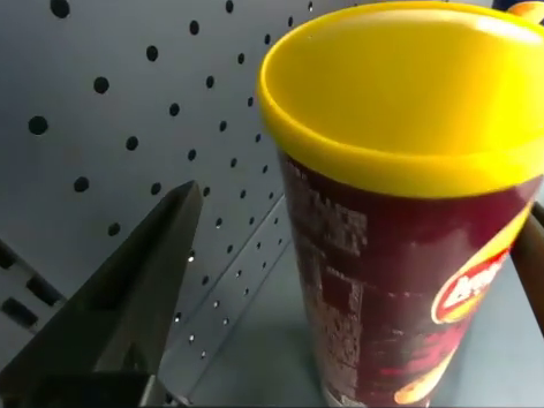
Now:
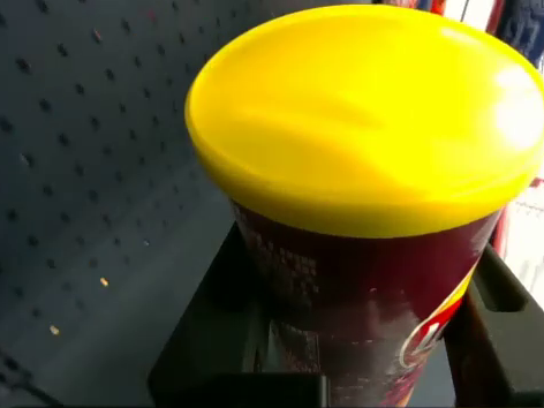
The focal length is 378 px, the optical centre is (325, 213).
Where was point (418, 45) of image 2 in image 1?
moved
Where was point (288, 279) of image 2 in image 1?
on the gripper
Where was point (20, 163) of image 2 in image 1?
[180, 159]
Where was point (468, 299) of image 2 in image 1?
on the gripper
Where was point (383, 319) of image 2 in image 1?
on the gripper
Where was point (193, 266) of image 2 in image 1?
hidden
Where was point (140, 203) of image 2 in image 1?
[278, 199]
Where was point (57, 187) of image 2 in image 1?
[211, 187]
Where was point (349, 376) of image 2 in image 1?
on the gripper
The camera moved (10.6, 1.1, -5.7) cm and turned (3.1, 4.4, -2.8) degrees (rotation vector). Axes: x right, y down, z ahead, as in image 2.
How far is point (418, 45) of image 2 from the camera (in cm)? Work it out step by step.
Same point in image 1: it moved, so can't triangulate
Estimated depth ~ 7.3 cm
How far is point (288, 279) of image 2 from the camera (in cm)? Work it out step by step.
Same point in image 1: it moves with the camera, so can't triangulate
Estimated depth ~ 6.8 cm
